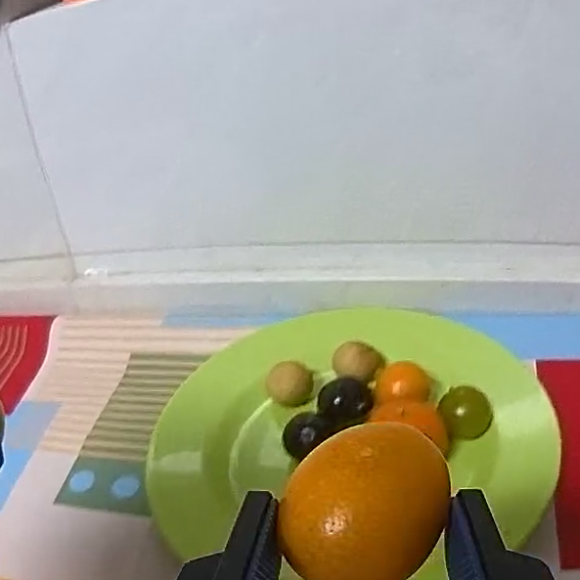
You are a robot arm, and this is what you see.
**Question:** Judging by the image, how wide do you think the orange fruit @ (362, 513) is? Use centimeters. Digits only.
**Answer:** 3.5

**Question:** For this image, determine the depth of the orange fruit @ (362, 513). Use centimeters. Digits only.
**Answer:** 10.0

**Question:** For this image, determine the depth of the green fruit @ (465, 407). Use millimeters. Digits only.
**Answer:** 311

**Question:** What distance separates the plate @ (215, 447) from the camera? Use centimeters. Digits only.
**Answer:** 32.4

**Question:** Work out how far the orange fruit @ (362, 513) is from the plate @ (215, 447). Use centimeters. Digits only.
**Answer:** 24.0

